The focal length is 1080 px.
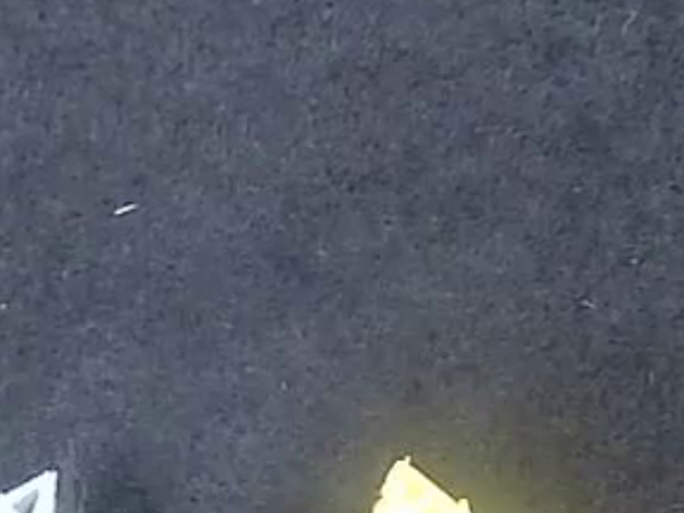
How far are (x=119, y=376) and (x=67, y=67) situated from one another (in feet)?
0.127

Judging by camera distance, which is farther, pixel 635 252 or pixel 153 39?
pixel 635 252

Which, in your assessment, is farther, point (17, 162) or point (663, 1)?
point (663, 1)

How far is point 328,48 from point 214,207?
0.079 feet

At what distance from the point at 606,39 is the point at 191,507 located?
0.081 m

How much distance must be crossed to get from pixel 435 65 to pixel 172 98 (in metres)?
0.034

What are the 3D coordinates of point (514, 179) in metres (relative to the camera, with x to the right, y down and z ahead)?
(0.022, -0.010, 0.147)

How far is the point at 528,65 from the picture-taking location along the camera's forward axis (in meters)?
0.147

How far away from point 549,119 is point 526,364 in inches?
1.27

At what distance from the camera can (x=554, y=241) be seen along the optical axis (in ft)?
0.491

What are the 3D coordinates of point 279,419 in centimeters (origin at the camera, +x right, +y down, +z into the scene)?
(-0.8, 2.1, 14.1)

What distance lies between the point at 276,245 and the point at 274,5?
0.097ft

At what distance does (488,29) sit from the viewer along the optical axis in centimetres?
14.5

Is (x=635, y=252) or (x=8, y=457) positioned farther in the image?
(x=635, y=252)

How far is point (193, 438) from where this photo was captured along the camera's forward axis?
0.138 metres

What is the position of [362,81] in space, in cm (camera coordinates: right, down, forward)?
(0.2, -2.2, 14.0)

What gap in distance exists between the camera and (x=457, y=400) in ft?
0.484

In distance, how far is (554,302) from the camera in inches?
5.91

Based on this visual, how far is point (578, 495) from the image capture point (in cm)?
15.4

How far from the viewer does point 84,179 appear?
0.432 ft

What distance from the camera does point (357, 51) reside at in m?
0.140
